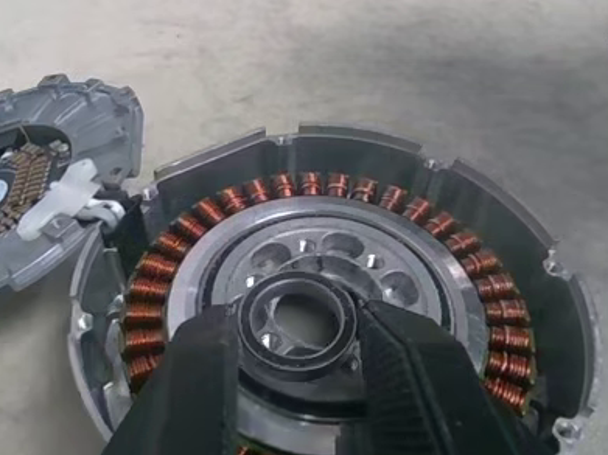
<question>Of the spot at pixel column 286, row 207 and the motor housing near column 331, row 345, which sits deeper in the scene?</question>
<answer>the spot at pixel column 286, row 207</answer>
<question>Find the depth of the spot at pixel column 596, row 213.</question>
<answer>6in</answer>
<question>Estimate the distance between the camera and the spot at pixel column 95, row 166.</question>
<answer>5in</answer>
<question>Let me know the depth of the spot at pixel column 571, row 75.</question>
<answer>8in</answer>
